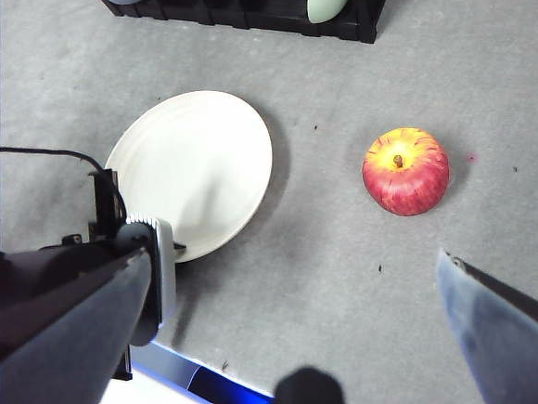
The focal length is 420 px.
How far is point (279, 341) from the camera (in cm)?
37.0
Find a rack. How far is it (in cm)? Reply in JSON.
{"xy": [278, 6], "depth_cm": 52.8}
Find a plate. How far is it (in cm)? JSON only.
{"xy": [189, 167], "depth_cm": 47.4}
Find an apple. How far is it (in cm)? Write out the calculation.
Pixel: (406, 172)
Edge pixels: (375, 140), (438, 202)
Apparent size = √((438 − 375)² + (202 − 140)²) = 88 px
Physical size ≈ 7.2 cm
Distance from the camera = focal length × physical size / apparent size = 420 × 7.2 / 88 = 34.4 cm
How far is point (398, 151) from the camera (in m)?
0.34
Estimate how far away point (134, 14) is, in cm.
60.1
